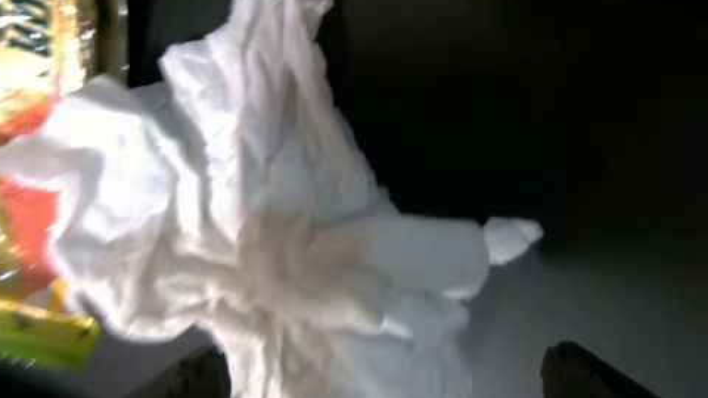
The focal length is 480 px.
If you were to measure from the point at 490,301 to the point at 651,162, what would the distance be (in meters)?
0.050

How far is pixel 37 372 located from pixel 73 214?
75 mm

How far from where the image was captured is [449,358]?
103mm

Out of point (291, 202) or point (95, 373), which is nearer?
point (291, 202)

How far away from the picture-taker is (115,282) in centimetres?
10.1

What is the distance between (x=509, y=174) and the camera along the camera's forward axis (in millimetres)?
112

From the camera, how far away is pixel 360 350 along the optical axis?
9.9cm

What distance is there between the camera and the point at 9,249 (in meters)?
0.122

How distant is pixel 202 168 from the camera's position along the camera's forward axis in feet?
0.344

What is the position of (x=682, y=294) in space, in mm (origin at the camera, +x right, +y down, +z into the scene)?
(80, 23, 111)

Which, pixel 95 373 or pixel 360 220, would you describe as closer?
pixel 360 220

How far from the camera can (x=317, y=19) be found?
11.0 centimetres

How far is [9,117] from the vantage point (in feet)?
0.387

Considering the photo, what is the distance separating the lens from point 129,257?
4.03 inches

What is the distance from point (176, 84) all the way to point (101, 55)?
2.2 centimetres

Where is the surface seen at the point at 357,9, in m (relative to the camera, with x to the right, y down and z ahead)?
(0.001, -0.043, 0.110)

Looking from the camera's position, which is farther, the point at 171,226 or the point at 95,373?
the point at 95,373

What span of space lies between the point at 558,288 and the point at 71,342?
124 mm

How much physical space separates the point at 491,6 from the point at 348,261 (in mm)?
64

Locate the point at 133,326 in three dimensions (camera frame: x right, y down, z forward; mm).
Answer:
(-45, 26, 100)

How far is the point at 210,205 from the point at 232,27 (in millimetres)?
39
